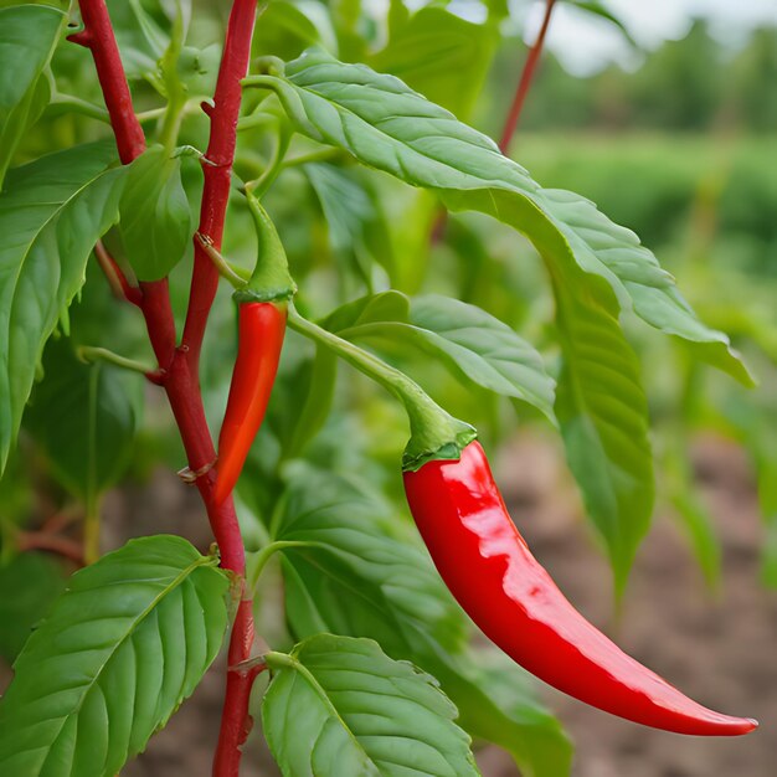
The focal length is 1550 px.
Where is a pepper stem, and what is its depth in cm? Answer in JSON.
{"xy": [415, 401], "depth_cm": 35.5}
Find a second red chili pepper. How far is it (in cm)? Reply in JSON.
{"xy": [252, 348], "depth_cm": 34.7}
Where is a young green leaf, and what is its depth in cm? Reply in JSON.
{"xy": [479, 184], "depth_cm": 32.2}
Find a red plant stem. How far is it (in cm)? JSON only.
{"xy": [236, 696], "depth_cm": 37.7}
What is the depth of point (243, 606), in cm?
38.0
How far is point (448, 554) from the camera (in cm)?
35.9
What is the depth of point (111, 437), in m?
0.490
